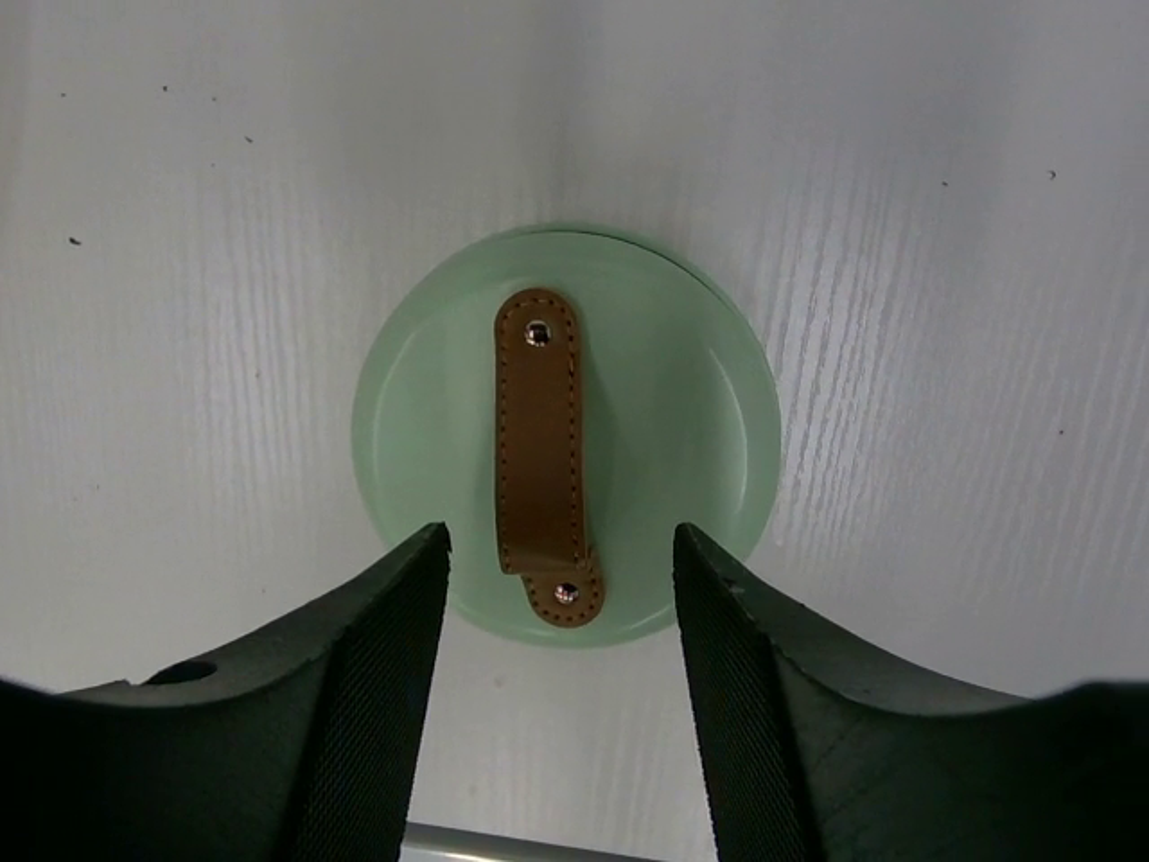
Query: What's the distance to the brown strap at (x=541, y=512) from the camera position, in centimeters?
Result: 14.9 centimeters.
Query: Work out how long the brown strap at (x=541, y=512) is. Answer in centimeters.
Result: 8.2 centimeters.
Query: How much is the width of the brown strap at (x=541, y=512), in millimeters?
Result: 18 millimeters.
